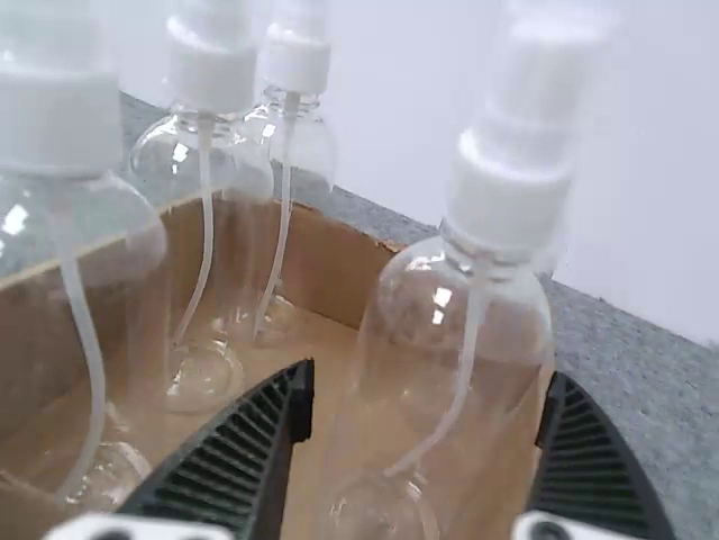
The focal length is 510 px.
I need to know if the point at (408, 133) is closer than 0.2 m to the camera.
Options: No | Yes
No

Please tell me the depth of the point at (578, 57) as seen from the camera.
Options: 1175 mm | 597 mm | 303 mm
303 mm

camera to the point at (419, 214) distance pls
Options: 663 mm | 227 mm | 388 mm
388 mm

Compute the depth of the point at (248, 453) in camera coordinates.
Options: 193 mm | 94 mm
94 mm

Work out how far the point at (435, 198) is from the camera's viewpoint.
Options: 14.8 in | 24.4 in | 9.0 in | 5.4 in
14.8 in

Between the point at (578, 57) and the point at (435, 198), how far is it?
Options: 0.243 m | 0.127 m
0.127 m

